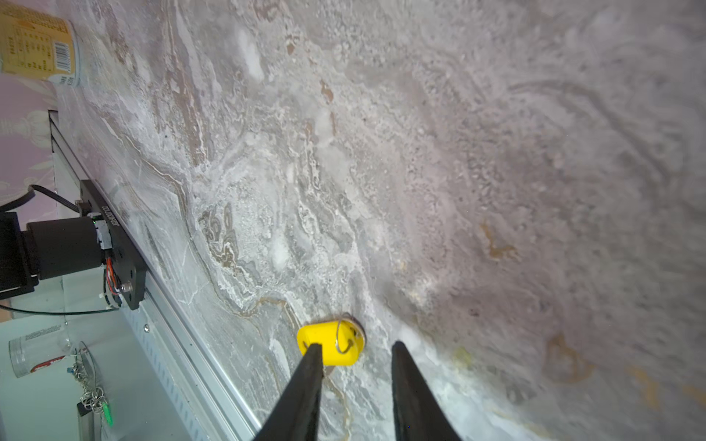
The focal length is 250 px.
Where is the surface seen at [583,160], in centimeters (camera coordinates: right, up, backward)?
(6.9, 1.5, -7.5)

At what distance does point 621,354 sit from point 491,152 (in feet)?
0.232

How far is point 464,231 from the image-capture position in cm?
9.6

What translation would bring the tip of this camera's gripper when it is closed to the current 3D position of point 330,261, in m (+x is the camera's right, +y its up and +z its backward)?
(-0.012, 0.027, -0.040)

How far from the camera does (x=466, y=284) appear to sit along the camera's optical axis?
0.098 metres

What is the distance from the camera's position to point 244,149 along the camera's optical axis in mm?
160

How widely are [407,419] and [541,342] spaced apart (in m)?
0.056

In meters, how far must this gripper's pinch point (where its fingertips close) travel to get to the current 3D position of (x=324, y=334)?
0.045

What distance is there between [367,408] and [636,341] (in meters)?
0.116

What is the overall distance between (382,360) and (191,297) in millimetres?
197

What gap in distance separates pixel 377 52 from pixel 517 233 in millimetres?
87

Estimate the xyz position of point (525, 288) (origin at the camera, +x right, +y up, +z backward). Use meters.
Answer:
(0.060, -0.024, -0.087)

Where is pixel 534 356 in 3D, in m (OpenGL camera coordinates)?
(0.064, -0.048, -0.089)

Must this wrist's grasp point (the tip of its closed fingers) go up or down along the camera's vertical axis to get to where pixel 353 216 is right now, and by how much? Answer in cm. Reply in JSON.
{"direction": "up", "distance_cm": 5.0}

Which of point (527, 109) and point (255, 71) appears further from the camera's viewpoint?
point (255, 71)

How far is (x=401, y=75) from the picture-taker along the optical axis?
10.1 cm

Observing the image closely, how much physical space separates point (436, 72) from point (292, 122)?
7.7 centimetres

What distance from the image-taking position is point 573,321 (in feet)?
0.267

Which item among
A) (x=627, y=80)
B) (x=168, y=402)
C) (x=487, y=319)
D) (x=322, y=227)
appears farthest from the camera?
(x=168, y=402)

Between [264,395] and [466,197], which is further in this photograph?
[264,395]

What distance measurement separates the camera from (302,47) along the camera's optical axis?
125mm

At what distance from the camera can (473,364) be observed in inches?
3.95

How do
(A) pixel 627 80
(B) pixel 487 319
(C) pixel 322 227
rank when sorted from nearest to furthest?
(A) pixel 627 80 → (B) pixel 487 319 → (C) pixel 322 227

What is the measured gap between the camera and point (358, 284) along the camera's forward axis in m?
0.126

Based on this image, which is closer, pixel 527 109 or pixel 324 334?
pixel 527 109

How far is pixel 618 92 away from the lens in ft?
0.227

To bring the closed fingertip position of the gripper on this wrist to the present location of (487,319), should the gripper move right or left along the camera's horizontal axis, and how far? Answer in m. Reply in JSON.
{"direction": "right", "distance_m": 0.052}
